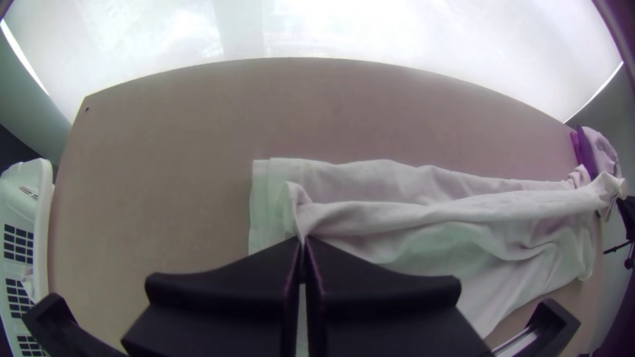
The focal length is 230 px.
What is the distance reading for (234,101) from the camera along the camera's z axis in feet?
0.576

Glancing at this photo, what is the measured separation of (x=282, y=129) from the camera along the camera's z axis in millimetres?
169

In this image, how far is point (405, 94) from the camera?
191mm

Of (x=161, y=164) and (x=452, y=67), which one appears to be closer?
(x=161, y=164)

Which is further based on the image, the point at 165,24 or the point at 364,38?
the point at 364,38

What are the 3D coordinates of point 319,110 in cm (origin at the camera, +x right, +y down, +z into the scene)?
(1.4, -5.8, 17.7)

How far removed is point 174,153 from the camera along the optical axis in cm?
15.8

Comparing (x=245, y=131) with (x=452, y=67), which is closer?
(x=245, y=131)

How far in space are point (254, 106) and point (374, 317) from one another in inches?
6.71

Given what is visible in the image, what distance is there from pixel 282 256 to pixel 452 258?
0.136 metres

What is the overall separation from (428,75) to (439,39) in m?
0.273

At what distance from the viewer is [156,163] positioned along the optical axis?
0.505 ft

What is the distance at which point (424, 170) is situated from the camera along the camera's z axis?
0.156 metres

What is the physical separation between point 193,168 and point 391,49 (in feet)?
1.443

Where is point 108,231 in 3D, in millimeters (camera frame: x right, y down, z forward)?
(-157, 40, 132)

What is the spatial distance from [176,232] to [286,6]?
375 millimetres

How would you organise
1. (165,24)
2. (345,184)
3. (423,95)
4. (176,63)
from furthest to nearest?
1. (176,63)
2. (165,24)
3. (423,95)
4. (345,184)

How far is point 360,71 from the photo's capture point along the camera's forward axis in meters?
0.197

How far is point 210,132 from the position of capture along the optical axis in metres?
0.165

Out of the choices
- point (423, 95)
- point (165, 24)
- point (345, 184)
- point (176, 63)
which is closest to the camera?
point (345, 184)

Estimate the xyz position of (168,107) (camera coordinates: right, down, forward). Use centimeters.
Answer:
(-11.9, -6.8, 17.1)

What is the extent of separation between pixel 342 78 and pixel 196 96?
0.438 feet

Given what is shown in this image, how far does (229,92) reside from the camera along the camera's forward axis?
0.179 m
